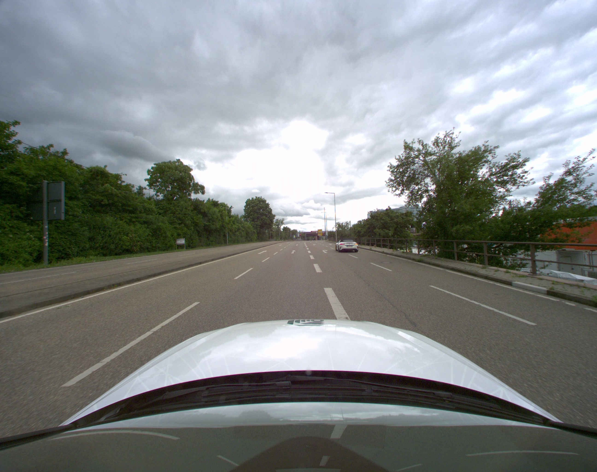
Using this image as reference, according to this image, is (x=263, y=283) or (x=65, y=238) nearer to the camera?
(x=263, y=283)

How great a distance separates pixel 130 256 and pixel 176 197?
13773 millimetres

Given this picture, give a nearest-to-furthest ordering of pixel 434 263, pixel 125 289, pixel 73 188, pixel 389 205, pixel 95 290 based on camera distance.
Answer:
pixel 95 290
pixel 125 289
pixel 434 263
pixel 73 188
pixel 389 205

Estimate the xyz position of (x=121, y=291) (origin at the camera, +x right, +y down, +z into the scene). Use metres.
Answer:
(-5.44, 1.69, 6.71)

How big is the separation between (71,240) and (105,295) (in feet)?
48.6

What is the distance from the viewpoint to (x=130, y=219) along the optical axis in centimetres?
2285

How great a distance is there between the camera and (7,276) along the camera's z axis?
405 inches

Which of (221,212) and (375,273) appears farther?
(221,212)

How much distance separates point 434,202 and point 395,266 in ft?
15.3

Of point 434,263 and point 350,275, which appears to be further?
point 434,263

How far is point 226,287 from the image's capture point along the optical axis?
6.79 metres

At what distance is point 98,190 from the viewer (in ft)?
65.8

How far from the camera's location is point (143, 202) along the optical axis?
25.8 meters

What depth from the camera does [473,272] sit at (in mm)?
8343

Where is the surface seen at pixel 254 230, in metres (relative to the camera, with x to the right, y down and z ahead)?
(-16.20, -1.53, 75.71)

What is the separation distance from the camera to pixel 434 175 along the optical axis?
12175 mm

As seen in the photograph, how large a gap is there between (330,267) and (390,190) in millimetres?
8865

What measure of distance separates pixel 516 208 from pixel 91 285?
18942 millimetres

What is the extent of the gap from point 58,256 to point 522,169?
29948mm

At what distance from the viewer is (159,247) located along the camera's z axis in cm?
2511

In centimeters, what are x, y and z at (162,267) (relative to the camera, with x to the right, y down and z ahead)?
(-699, 162, 1114)

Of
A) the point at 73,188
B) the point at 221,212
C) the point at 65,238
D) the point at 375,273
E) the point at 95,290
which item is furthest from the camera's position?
the point at 221,212

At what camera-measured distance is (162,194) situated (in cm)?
2964
